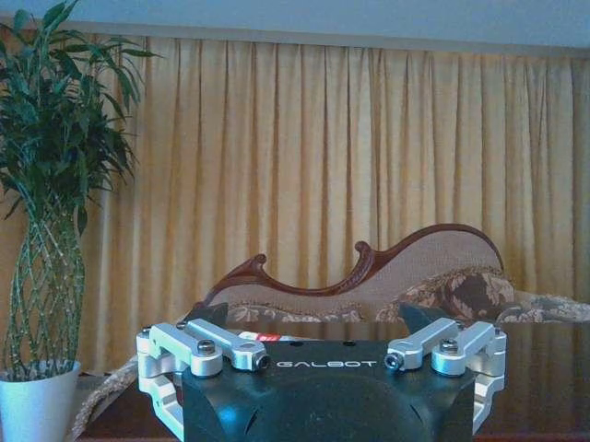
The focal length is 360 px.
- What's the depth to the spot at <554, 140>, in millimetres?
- Around 2687 millimetres.
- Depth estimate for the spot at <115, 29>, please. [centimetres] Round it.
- Around 236 centimetres.
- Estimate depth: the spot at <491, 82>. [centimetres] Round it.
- Around 266 centimetres.
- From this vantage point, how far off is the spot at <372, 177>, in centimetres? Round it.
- Around 251 centimetres.
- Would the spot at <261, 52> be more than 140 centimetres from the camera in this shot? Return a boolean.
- True
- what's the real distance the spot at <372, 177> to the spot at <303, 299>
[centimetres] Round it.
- Around 106 centimetres.
